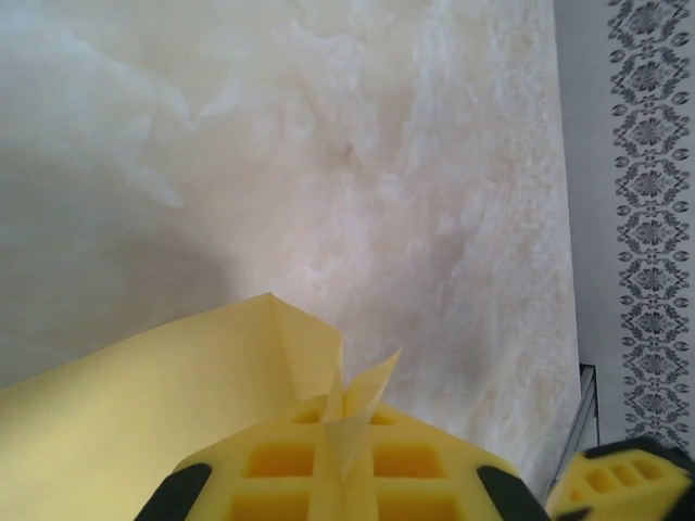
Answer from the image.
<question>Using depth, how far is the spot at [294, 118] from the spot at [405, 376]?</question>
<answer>5.4 in</answer>
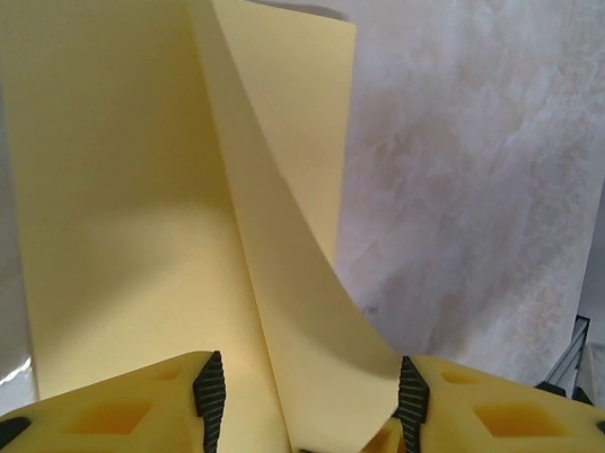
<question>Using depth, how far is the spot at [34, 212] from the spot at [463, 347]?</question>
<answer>10.3 in</answer>
